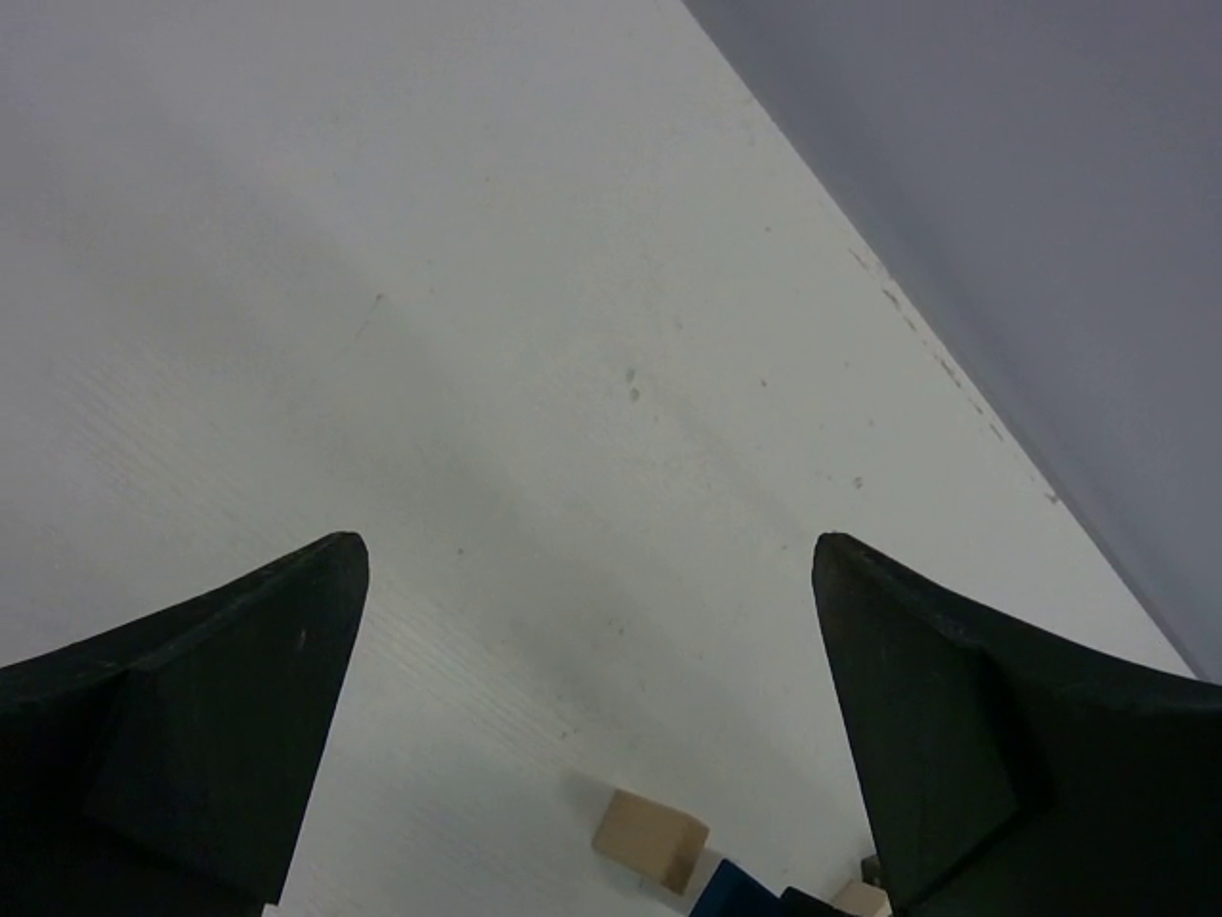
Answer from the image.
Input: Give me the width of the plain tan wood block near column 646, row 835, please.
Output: Approx. 0.030 meters.
